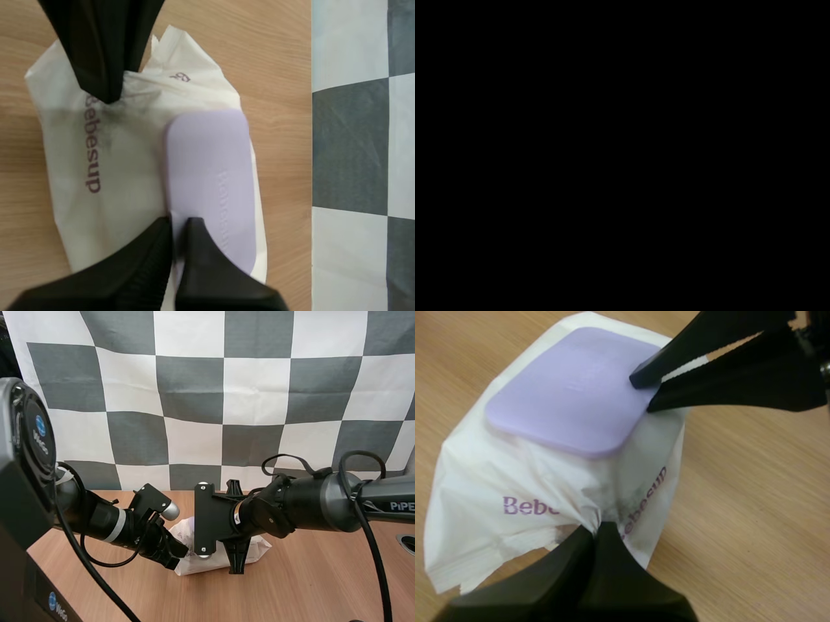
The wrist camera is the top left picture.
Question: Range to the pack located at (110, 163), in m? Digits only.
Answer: 0.115

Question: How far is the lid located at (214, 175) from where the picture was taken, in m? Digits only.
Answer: 0.126

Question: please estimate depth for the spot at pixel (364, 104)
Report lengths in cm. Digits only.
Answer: 29.5

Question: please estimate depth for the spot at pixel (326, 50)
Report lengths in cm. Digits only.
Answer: 32.7

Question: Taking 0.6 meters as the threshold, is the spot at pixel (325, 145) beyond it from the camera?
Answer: no

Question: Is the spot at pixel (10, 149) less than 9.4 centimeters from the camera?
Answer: no

